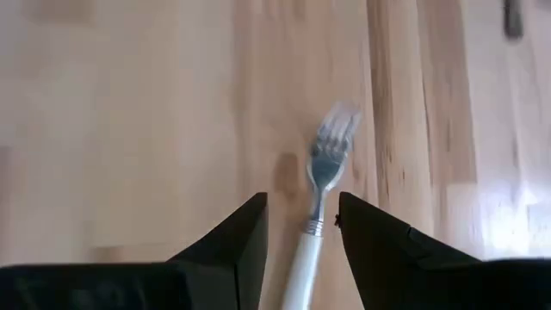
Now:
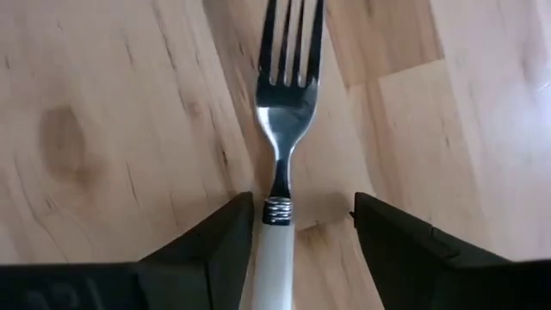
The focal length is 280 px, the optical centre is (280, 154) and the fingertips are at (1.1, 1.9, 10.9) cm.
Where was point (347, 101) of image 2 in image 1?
[431, 195]
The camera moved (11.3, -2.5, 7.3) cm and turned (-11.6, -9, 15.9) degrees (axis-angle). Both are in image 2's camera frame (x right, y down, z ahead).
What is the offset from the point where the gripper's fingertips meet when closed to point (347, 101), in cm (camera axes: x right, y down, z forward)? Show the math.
In image 1: (431, 195)
Lens distortion: small
With the camera's turn undone = (431, 195) rotated by (11.6, 9, -15.9) degrees = (493, 86)
Parallax in x = 493 − 347 = 146 px
Pixels from centre = 493 − 280 = 213 px
Depth = (focal length × move right − pixels from centre × move ahead) / parallax = (280 × 11.3 − 213 × 7.3) / 146 = (3164 − 1554.9) / 146 = 1609.1 / 146 = 11.0 cm
Right of the camera = (x − centre x) × depth / focal length = (347 − 280) × 11.0 / 280 = 2.6 cm
Down from the camera = (y − centre y) × depth / focal length = (101 − 154) × 11.0 / 280 = -2.1 cm
Offset = (right, down, depth) − fingertips = (2.6, -2.1, 11.0) − (1.1, 1.9, 10.9) = (1.5, -4.0, 0.1) cm
Between the fingers? no
